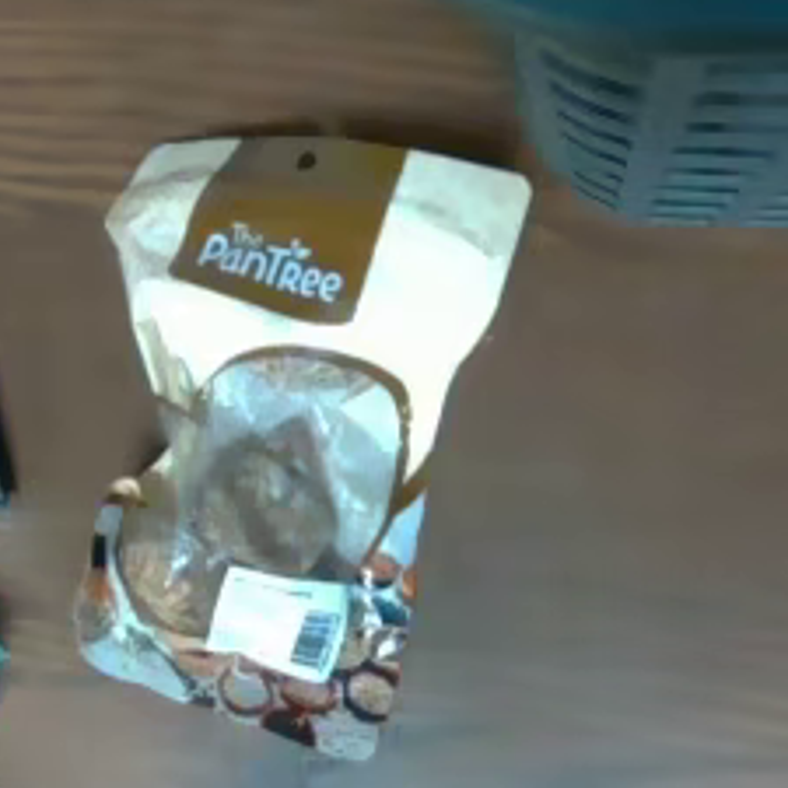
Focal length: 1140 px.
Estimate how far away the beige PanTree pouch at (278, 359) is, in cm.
41.2
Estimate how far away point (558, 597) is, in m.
0.424
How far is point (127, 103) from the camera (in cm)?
45.4
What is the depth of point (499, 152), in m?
0.427
